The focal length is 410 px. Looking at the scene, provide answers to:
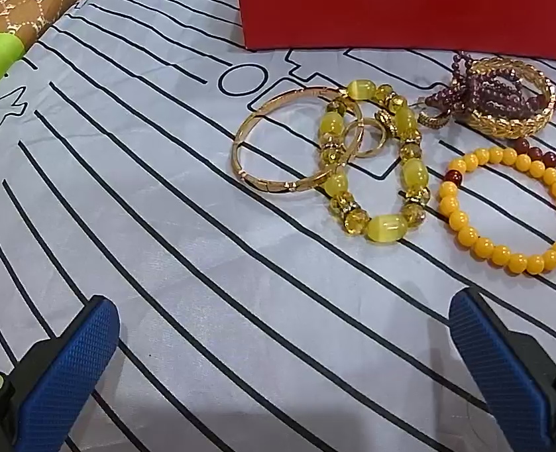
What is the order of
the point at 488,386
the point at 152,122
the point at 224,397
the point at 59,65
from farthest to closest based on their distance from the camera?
the point at 59,65 → the point at 152,122 → the point at 224,397 → the point at 488,386

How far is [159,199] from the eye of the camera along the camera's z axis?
0.523 feet

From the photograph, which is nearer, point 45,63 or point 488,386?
point 488,386

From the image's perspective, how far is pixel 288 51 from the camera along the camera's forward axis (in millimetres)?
211

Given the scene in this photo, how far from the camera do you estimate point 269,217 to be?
0.153 meters

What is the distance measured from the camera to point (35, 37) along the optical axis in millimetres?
266

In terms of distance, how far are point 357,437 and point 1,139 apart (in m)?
0.220

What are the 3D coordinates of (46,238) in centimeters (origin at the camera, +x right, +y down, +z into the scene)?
(-9.5, 0.7, 15.0)

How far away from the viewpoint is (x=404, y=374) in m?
0.116

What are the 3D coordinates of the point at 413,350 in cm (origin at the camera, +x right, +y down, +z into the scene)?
(4.2, 4.0, 12.0)

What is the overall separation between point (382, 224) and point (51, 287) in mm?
126

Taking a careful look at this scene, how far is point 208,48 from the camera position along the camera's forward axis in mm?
220

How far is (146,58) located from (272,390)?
0.195 m

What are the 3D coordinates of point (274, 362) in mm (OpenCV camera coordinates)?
(-1, 42, 122)

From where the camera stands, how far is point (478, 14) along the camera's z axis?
0.593 feet

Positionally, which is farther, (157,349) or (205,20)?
(205,20)

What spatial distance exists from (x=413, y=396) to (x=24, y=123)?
8.90 inches

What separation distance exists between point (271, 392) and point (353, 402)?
2.5 cm

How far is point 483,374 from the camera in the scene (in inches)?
3.56

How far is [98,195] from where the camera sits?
162 mm

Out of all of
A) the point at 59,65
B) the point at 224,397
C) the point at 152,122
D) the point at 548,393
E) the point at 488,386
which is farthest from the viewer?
the point at 59,65

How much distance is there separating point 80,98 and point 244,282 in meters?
0.148
